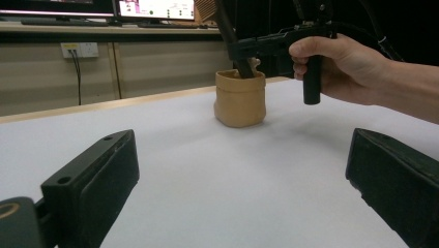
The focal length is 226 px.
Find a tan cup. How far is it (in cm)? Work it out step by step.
Location: (238, 100)
Opposite edges: (216, 98), (264, 98)
Size in the image = 264 - 216 = 48 px
Real size ≈ 7.4 cm
Depth = focal length · real size / size in the image = 226 · 7.4 / 48 = 34.8 cm
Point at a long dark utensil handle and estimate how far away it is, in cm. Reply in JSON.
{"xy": [226, 25], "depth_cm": 30.6}
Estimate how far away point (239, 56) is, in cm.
30.6
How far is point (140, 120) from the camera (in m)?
0.36
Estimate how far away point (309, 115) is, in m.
0.41
